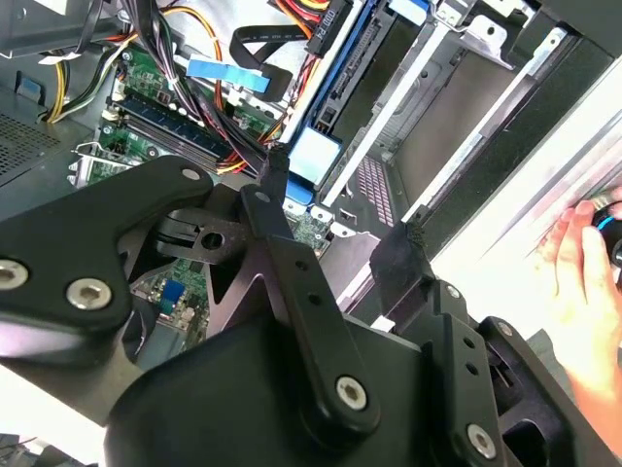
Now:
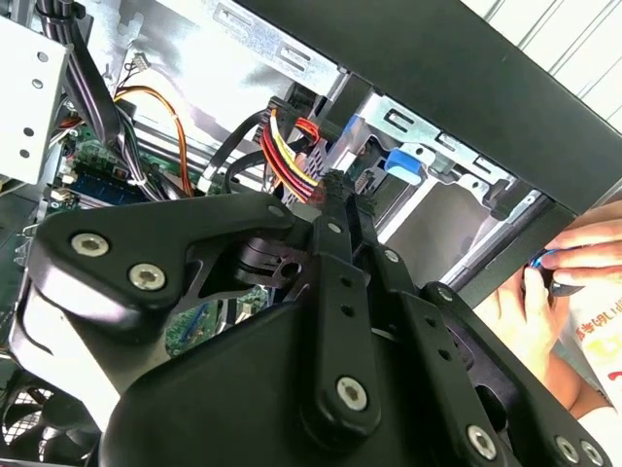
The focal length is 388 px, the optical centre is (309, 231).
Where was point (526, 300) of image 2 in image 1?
[585, 266]
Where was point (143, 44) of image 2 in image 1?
out of view
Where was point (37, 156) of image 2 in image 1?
out of view
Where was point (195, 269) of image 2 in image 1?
on the gripper
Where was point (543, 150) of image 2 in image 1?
out of view
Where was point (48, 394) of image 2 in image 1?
hidden
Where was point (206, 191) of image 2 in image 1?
[235, 104]
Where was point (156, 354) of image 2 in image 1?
on the gripper
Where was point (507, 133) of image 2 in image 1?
out of view
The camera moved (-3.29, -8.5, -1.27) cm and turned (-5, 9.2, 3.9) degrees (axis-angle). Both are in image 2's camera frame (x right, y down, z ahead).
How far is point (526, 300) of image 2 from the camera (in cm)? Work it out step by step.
Match in image 1: (585, 266)
Lens distortion: small
Without the rotation = (585, 266) rotated by (5, -9.2, -3.9) degrees = (500, 215)
Parallax in y = 215 − 300 = -85 px
Pixels from centre = 215 − 231 = -16 px
Depth = (focal length × move down − pixels from centre × move ahead) ÷ parallax = (388 × (-8.5) − (-16) × (-1.27)) ÷ (-85) = (-3298 − 20.32) ÷ (-85) = -3318.32 ÷ (-85) = 39.0 cm
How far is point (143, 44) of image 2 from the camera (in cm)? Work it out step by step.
Match in image 1: out of view, so can't triangulate
Estimated depth ≈ 27.3 cm
